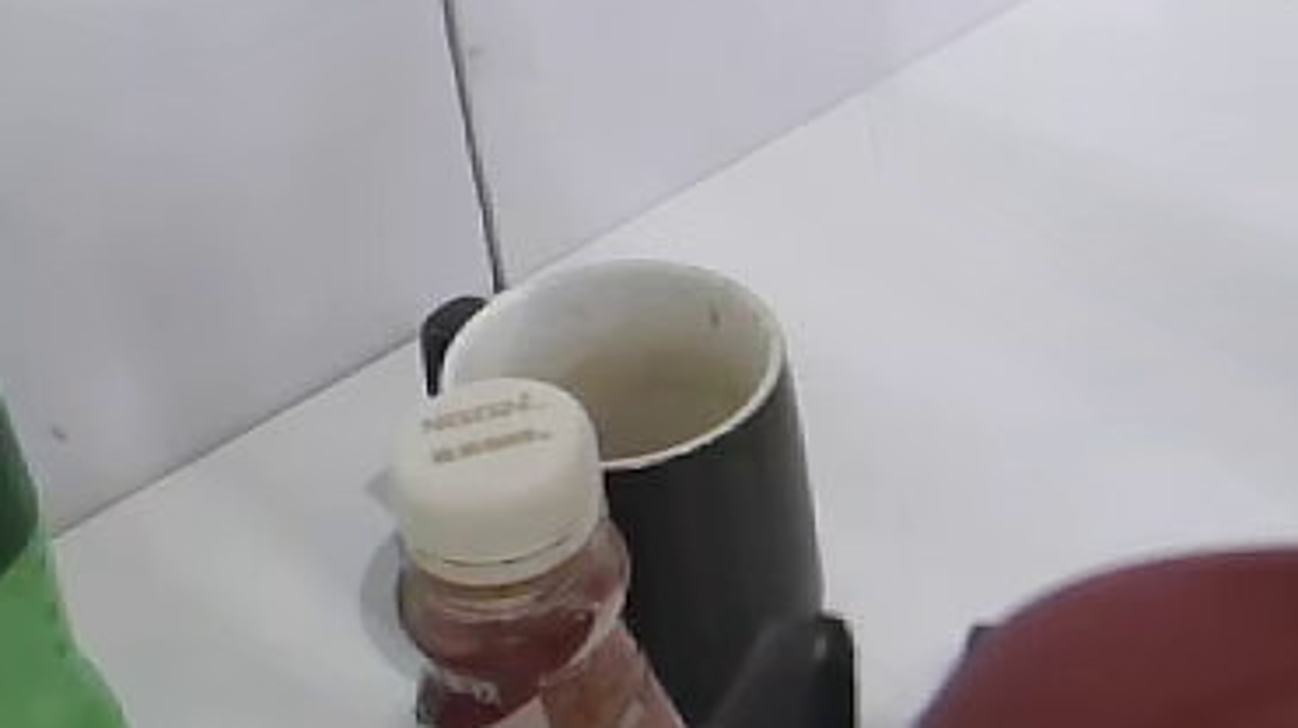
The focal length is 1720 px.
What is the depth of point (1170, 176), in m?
0.645
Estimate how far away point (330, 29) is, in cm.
50.8
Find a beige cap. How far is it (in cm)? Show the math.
Position in the image: (495, 474)
Opposite edges: (398, 495), (599, 467)
Span in the image = √((599 − 398)² + (495 − 467)²) = 203 px
Physical span ≈ 3.1 cm
Depth = focal length × physical span ÷ span in the image = 1720 × 3.1 ÷ 203 = 26.3 cm
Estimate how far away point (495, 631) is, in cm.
27.3
